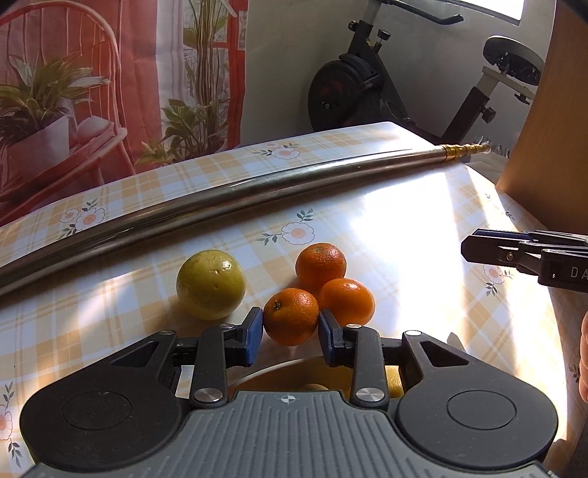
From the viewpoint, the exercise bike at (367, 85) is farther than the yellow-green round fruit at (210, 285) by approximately 76.0 centimetres.
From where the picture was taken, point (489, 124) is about 68.0 centimetres away.
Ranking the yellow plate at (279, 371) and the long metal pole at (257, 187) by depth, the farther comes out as the long metal pole.
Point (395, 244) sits 25.5 centimetres from the camera.
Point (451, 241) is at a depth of 26.8 centimetres.
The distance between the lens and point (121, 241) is 20.6 centimetres.
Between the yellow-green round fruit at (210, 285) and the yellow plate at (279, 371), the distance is 6.6 centimetres.
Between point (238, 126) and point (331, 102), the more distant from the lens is point (331, 102).
